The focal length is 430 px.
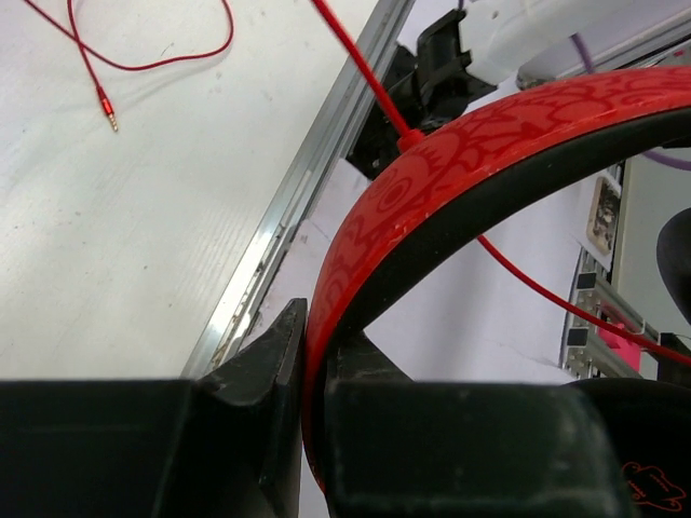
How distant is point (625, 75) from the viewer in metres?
0.083

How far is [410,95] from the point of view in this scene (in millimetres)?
468

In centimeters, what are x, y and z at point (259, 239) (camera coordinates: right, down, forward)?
(-7.7, -2.4, 42.0)

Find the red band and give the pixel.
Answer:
(486, 139)

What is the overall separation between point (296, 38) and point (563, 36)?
0.274 metres

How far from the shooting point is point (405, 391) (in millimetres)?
32

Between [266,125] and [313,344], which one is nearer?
[313,344]

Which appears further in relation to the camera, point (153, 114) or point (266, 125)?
point (266, 125)

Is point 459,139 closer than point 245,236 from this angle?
Yes

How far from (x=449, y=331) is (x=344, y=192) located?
228 millimetres

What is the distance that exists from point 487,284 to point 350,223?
0.550 m

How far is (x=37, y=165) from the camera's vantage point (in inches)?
12.76

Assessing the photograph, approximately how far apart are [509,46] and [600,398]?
1.073 feet

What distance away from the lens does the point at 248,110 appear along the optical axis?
17.00 inches

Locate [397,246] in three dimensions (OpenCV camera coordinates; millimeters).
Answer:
(12, -3, 82)

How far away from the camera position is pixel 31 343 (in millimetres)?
307

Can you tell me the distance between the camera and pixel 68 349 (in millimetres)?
320

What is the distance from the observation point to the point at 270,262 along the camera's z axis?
0.422 m
